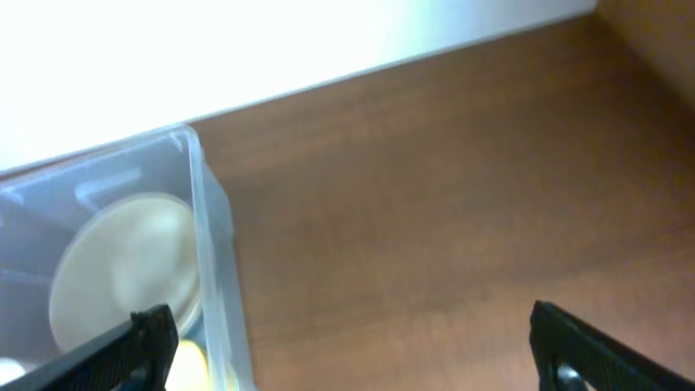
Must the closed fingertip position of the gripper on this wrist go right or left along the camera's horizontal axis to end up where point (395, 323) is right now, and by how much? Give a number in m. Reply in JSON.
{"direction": "right", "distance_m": 0.061}

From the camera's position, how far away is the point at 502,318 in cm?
40.1

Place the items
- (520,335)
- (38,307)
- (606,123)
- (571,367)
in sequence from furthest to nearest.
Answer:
1. (606,123)
2. (38,307)
3. (520,335)
4. (571,367)

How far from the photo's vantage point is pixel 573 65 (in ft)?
1.861

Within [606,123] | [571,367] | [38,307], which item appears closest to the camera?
[571,367]

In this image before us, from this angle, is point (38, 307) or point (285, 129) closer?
point (38, 307)

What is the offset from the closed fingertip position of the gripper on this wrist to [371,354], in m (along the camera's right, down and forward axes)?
(0.032, 0.148, 0.307)

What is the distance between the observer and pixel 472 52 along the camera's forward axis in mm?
612

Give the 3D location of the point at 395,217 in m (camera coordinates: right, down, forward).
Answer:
(0.070, 0.032, 0.480)

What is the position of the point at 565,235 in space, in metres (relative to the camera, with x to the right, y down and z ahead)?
(0.276, 0.051, 0.437)

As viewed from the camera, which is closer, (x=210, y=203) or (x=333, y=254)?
(x=210, y=203)

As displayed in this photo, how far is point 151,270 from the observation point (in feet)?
1.548

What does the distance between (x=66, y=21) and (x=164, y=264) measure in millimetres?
336

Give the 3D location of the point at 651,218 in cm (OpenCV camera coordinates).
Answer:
(38.0, 3.1, 43.2)

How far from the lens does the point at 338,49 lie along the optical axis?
1.882 ft

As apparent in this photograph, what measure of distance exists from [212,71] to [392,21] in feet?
0.969

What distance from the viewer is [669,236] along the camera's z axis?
41.9 cm

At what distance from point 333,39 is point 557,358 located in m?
0.558

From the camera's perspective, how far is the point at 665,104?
0.509m

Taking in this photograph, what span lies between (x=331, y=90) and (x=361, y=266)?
1.051 feet

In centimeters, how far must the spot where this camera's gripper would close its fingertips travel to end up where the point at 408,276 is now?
35.9

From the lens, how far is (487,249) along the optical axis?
1.450ft

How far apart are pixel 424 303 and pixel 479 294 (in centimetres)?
6.6

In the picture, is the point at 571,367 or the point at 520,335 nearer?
the point at 571,367

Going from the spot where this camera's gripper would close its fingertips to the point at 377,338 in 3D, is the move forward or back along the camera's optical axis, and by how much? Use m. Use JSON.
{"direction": "forward", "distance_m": 0.314}

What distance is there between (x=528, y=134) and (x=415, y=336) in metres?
0.334

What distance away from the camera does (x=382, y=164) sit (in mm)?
525
